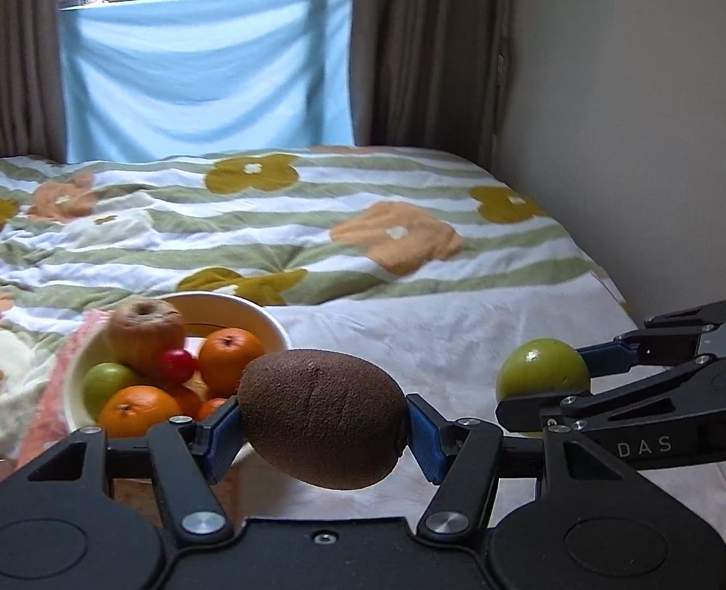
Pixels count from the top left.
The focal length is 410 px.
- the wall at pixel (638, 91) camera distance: 77 cm.
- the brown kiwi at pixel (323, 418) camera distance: 12 cm.
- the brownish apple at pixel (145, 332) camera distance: 29 cm.
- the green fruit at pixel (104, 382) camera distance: 26 cm.
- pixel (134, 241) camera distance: 83 cm.
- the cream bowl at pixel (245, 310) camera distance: 37 cm.
